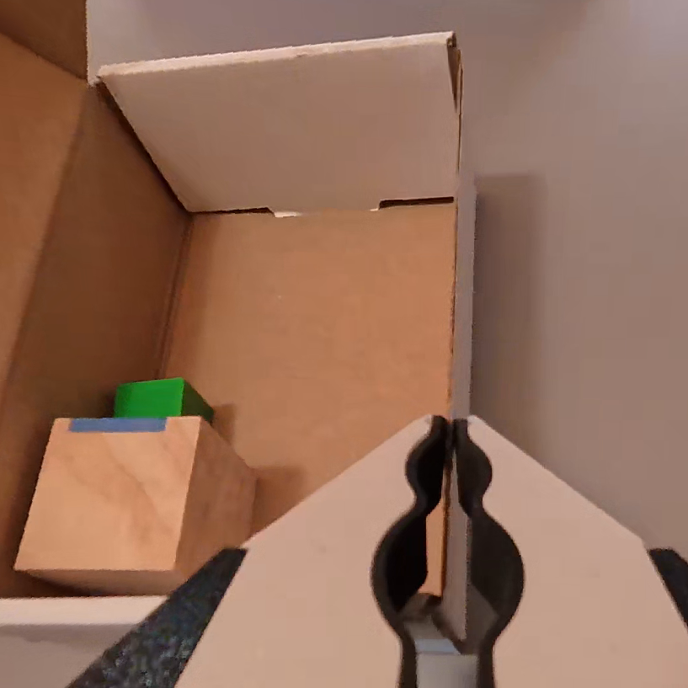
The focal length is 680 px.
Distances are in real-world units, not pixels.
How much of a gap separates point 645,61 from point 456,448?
0.19 meters

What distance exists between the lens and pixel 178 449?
170 millimetres

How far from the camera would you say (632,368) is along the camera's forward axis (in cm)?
19.2

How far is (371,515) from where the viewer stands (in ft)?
0.33

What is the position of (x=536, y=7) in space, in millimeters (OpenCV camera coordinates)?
(77, -124, 286)

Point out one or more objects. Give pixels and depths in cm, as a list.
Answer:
- wooden cube [137, 500]: 16.5 cm
- small green cube [159, 397]: 20.3 cm
- open white mailer box [290, 125]: 22.7 cm

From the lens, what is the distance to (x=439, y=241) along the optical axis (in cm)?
23.3

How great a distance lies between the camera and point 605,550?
8.8 centimetres

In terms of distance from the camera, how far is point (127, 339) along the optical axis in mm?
222

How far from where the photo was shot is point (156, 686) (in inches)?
2.89

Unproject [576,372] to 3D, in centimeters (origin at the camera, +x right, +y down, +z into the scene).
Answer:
(7.0, 0.9, 19.7)

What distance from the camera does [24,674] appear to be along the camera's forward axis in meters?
0.19
